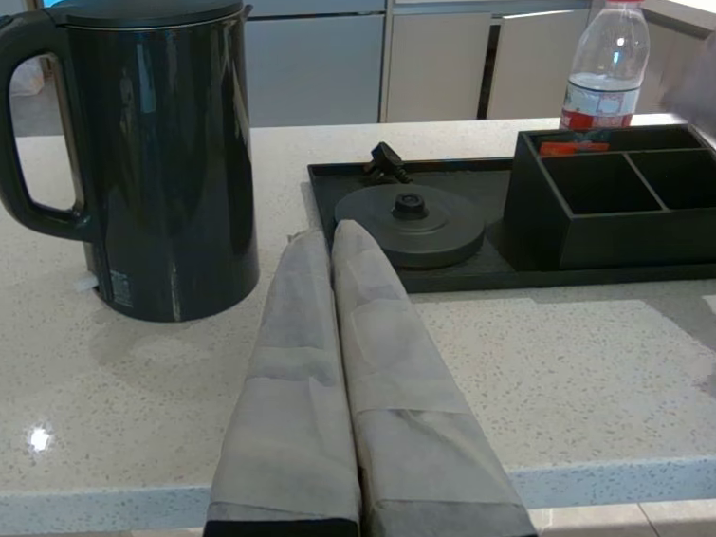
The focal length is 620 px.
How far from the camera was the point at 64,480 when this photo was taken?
340 mm

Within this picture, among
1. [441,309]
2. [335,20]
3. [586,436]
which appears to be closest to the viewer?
[586,436]

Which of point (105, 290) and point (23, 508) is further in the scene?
point (105, 290)

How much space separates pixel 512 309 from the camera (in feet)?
1.694

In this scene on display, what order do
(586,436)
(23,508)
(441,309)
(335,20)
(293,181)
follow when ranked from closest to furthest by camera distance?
(23,508) → (586,436) → (441,309) → (293,181) → (335,20)

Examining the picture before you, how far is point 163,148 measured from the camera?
0.403m

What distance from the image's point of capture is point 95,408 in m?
0.387

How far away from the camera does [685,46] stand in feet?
5.702

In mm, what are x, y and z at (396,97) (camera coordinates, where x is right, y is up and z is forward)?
(121, 564, 2102)

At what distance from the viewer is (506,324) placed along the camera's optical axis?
49.9 centimetres

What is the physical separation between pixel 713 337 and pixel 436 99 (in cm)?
174.4

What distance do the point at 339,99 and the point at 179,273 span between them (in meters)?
1.643

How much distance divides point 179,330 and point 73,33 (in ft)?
0.720

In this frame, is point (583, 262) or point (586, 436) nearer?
point (586, 436)

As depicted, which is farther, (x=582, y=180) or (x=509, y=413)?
(x=582, y=180)

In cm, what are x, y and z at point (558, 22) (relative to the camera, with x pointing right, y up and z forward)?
(61.9, 77.2, 206.4)

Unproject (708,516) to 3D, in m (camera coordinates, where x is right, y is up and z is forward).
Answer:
(0.723, -0.519, 1.376)

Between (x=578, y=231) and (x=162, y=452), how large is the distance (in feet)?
1.195

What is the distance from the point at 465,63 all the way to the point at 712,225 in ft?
5.473

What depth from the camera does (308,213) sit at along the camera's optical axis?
2.100 ft

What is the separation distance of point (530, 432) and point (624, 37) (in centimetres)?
39.1

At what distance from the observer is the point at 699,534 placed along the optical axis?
1335mm

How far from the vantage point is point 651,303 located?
1.756ft
